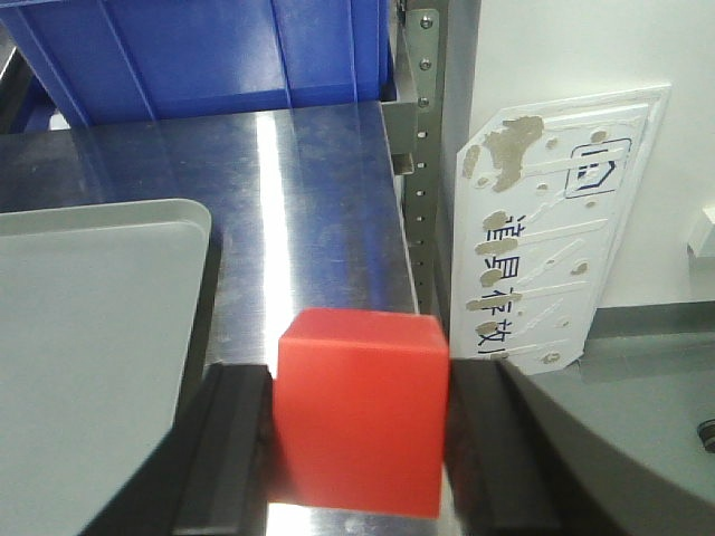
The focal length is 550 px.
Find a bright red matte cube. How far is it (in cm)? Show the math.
Position in the image: (360, 407)
Endpoints: (351, 511), (366, 310)
Size in the image = √((366 - 351)² + (511 - 310)²) = 202 px
Actual size ≈ 3.9 cm
Depth = focal length × actual size / size in the image = 550 × 3.9 / 202 = 10.6 cm
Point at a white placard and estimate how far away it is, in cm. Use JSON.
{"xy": [554, 223], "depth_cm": 91.9}
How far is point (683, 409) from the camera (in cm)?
114.7
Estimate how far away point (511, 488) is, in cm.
8.0
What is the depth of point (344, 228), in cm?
40.0
